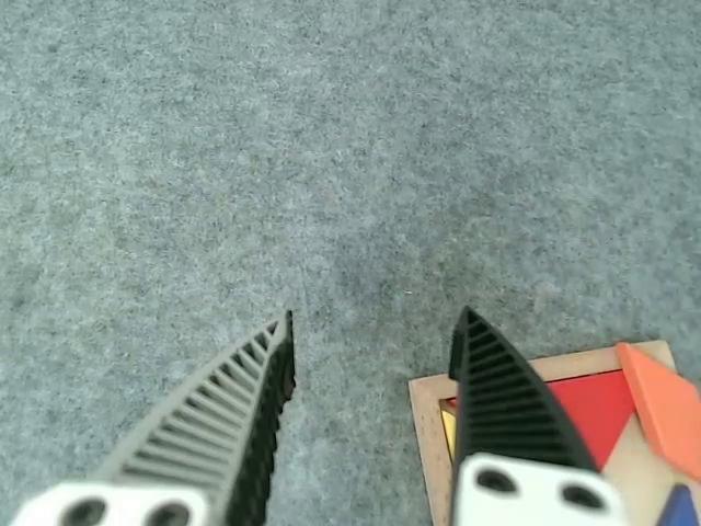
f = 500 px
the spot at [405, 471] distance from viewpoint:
0.192 m
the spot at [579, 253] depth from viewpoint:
0.202 m
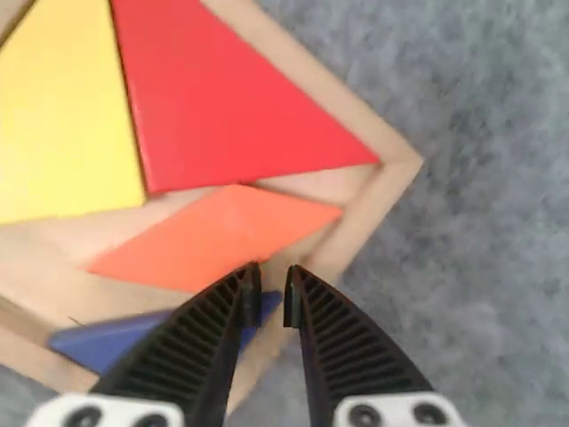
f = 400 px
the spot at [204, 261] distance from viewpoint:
0.135 m
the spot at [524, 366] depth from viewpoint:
0.169 m
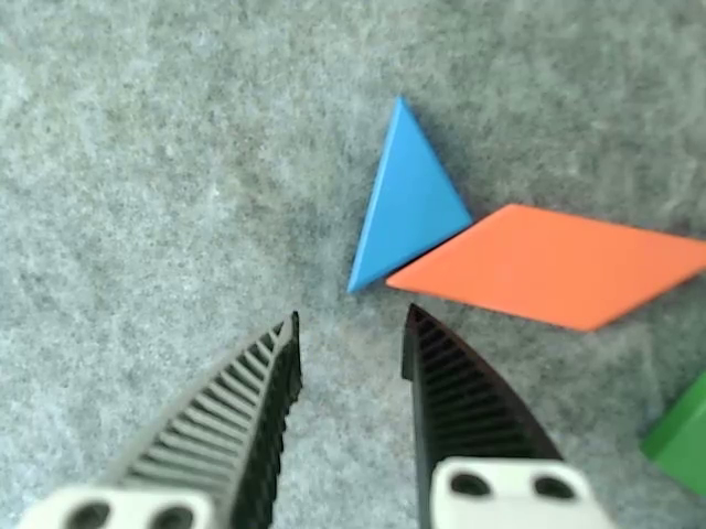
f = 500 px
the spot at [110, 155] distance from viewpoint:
0.125 m
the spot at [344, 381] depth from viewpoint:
0.133 m
